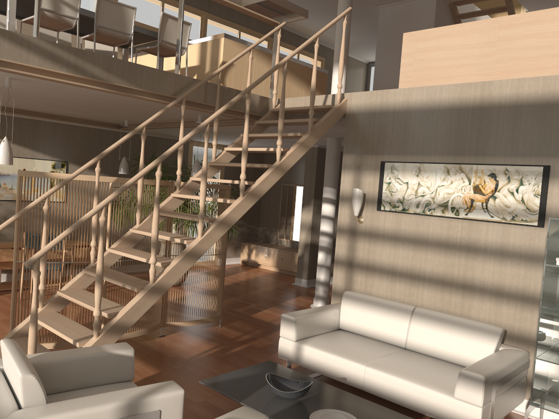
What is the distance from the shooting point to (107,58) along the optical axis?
4.45 m

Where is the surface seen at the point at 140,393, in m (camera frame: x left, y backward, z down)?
(0.70, -2.54, 0.93)

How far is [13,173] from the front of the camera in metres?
7.21

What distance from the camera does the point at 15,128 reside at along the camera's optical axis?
7.19 metres

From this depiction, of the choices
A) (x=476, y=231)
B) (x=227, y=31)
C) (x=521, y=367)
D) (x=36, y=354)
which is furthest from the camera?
(x=227, y=31)

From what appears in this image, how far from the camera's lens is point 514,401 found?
11.9ft

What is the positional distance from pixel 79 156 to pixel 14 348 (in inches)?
228

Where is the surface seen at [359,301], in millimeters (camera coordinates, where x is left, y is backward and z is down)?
(-733, -4597, 836)

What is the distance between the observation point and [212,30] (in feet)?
31.2

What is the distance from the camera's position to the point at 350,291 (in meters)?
4.73

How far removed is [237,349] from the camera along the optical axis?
200 inches

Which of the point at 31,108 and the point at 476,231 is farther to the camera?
the point at 31,108

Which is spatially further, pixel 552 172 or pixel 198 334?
pixel 198 334

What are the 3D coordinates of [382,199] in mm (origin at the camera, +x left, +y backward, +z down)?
(-1013, -4955, -100)

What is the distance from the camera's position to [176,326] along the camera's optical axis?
536cm

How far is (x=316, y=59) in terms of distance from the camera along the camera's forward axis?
4890mm

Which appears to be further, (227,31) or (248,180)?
(248,180)

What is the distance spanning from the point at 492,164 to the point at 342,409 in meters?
2.39

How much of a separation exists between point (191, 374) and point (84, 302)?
1131 millimetres

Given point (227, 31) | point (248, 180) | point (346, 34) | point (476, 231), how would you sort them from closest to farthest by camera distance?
point (476, 231), point (346, 34), point (227, 31), point (248, 180)

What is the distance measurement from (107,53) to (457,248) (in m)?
5.22

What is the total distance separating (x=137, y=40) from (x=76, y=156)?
7.74 ft

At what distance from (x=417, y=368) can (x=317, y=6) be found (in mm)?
7656
